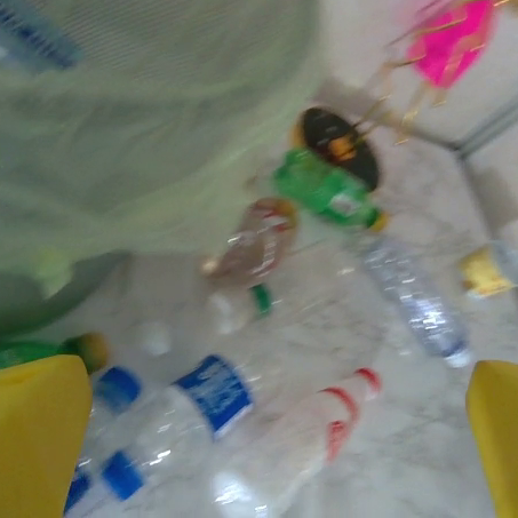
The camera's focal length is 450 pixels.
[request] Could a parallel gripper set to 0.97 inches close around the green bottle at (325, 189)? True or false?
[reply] False
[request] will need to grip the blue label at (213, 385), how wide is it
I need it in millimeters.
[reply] Approx. 38 millimeters
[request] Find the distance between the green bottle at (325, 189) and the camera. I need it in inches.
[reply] Approx. 21 inches
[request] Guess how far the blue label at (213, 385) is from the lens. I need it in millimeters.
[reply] Approx. 336 millimeters
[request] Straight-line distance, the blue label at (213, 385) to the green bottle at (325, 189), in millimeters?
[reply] Approx. 281 millimeters
